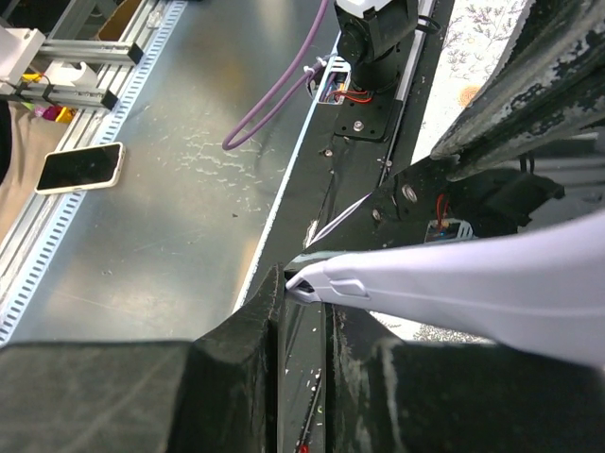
Question: How far from the camera would you say the surface at <402, 165> is, in mm? Roughly is fine.
Answer: 478

Question: How far apart, point to point, are the surface at <402, 165> and the surface at <54, 153>, in mm? Roughly is fine.
Answer: 598

Question: Check whether the distance from the camera to the surface at <8, 167> is below 390 mm. True or false?
Answer: False

Question: Find the distance between the surface at <441, 145> and the camera. In mm, please. Roughly is fine.
Answer: 94

Question: Length of the straight line joining the surface at <253, 56> and the surface at <171, 282>, in mm? Roughly is fine.
Answer: 392

